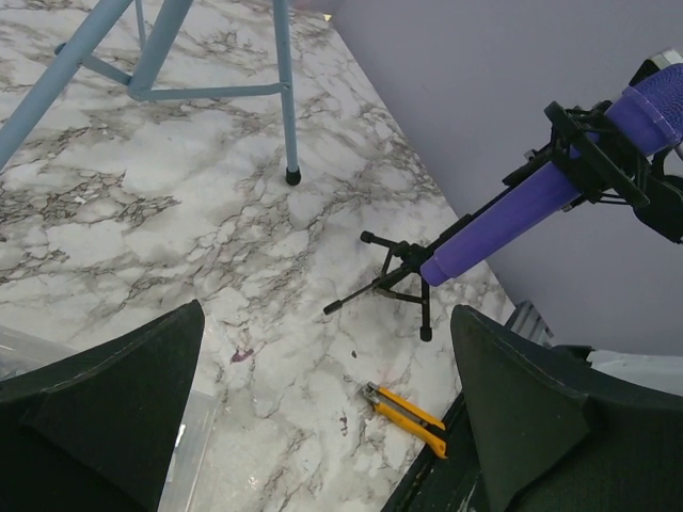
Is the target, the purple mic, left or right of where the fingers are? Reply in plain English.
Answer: The purple mic is positioned to the gripper's right.
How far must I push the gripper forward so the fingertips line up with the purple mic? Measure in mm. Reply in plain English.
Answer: Only counting the approach direction, the purple mic is forward of the fingertip plane by 158mm.
